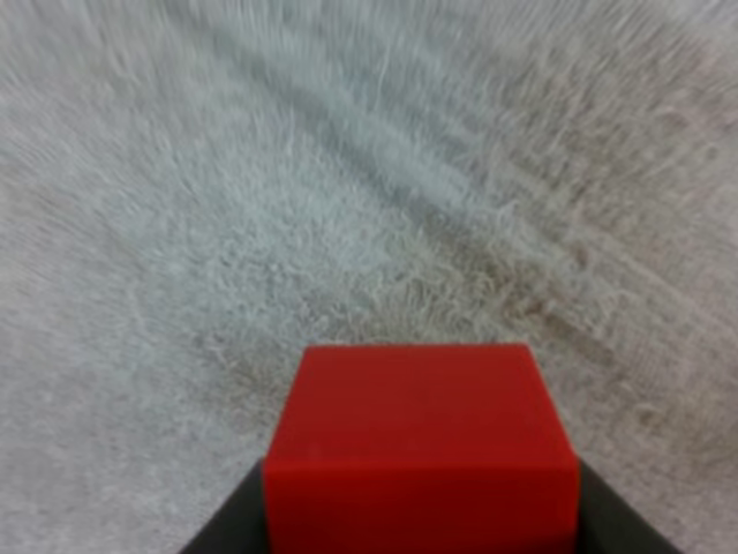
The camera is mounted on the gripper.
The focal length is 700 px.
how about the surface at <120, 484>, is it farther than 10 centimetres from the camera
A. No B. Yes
B

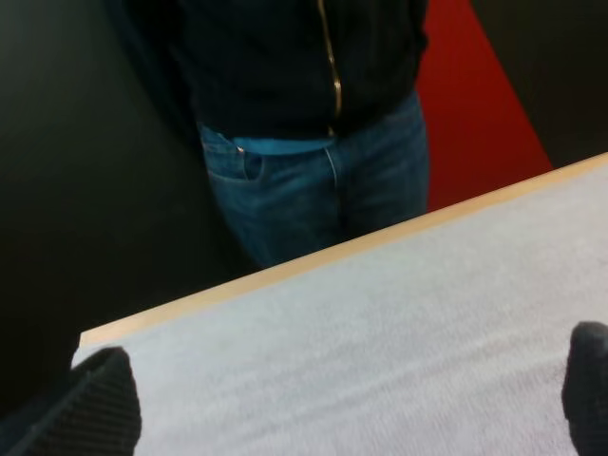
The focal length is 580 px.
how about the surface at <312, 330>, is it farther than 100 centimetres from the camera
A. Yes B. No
B

